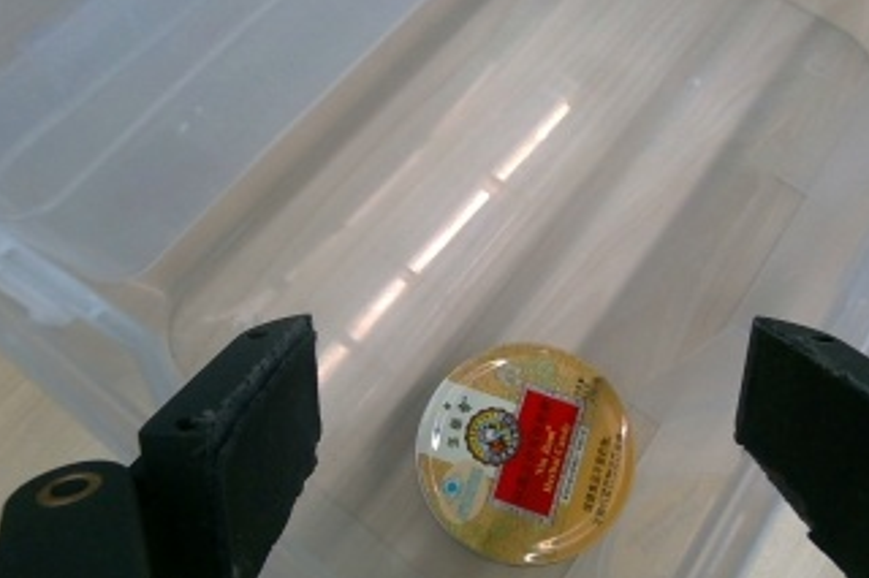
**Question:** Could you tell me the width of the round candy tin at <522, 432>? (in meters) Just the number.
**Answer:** 0.068

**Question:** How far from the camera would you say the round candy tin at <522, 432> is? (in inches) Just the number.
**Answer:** 7.4

